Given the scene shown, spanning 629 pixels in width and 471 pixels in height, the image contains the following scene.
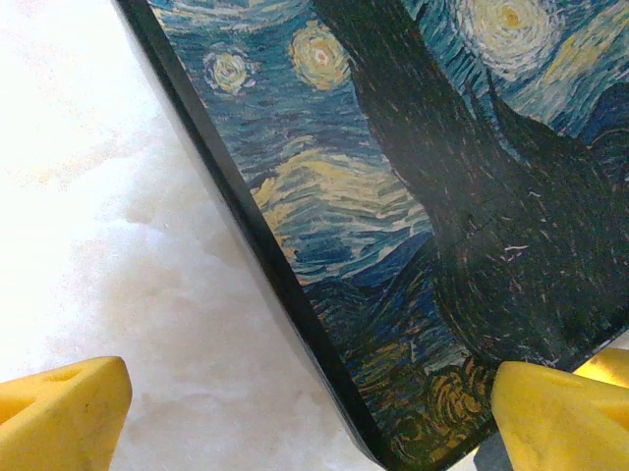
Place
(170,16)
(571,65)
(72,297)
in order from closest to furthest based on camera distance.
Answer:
(170,16), (571,65), (72,297)

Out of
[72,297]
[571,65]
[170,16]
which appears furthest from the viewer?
[72,297]

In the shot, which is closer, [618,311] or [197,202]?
[618,311]

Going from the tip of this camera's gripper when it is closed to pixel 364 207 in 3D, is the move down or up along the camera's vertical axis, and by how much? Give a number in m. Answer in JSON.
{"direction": "up", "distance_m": 0.043}

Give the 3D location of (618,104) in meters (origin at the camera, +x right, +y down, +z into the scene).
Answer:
(0.099, -0.043, 0.121)

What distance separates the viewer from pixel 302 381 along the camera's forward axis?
168mm

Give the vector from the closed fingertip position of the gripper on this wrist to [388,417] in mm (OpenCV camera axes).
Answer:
(21, 14, 10)

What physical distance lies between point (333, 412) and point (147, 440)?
78mm

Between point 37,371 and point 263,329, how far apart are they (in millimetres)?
88

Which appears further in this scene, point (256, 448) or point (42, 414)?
point (256, 448)

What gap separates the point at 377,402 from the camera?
10.3cm

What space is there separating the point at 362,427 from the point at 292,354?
6.9cm

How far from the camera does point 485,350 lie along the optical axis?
110 mm

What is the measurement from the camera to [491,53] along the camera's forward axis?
114mm

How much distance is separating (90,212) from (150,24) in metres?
0.088

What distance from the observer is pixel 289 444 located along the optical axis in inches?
6.52

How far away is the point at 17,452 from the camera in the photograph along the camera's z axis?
2.39 inches

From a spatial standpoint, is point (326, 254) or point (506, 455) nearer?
point (326, 254)

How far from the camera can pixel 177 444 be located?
156 millimetres

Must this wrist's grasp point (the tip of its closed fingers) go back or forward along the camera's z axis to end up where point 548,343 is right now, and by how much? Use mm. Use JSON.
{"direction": "forward", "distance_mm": 21}

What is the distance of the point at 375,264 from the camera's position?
0.342 ft

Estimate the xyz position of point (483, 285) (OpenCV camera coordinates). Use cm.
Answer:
(5.1, 1.3, 11.1)

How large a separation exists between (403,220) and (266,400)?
0.104 meters

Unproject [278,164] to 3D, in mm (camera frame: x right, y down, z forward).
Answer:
(-8, -19, 99)

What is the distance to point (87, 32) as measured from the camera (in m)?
0.157

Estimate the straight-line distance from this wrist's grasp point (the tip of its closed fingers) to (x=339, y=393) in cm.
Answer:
1.3

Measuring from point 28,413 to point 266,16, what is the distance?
101 millimetres
